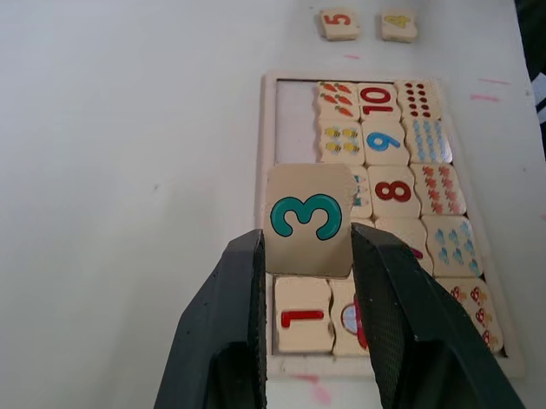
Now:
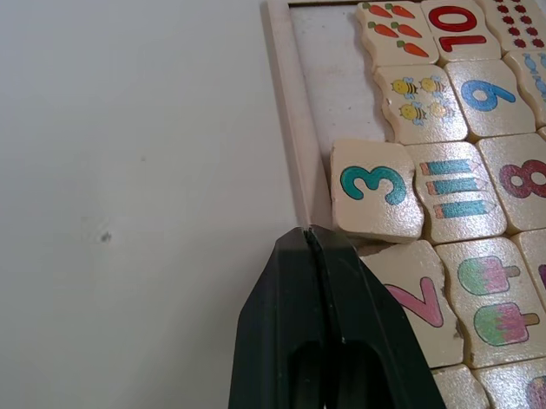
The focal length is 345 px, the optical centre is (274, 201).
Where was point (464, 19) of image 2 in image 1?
[383, 96]
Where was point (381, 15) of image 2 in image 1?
[330, 89]
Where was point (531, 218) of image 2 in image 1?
[387, 212]
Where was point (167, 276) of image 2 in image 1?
[182, 213]
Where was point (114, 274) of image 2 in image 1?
[156, 208]
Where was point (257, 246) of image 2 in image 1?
[230, 205]
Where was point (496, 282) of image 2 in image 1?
hidden
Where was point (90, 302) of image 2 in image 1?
[143, 219]
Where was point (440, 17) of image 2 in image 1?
[367, 94]
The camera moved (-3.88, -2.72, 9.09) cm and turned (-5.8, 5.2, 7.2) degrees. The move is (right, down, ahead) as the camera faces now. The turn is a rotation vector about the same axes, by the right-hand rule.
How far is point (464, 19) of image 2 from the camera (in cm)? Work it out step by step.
Match in image 1: (383, 96)
Lens distortion: small
Corrected for the turn = (383, 96) rotated by (5.8, -5.2, -7.2) degrees = (337, 48)
Parallax in x = 337 - 464 = -127 px
Pixels from centre = 337 - 274 = 63 px
Depth = (focal length × move right - pixels from centre × move ahead) / parallax = (345 × (-3.88) - 63 × 9.09) / (-127) = (-1338.6 - 572.67) / (-127) = -1911.27 / (-127) = 15.0 cm
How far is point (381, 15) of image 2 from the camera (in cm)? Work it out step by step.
Match in image 1: (330, 89)
Lens distortion: small
Corrected for the turn = (330, 89) rotated by (5.8, -5.2, -7.2) degrees = (283, 46)
Parallax in x = 283 - 381 = -98 px
Pixels from centre = 283 - 274 = 9 px
Depth = (focal length × move right - pixels from centre × move ahead) / parallax = (345 × (-3.88) - 9 × 9.09) / (-98) = (-1338.6 - 81.81) / (-98) = -1420.41 / (-98) = 14.5 cm
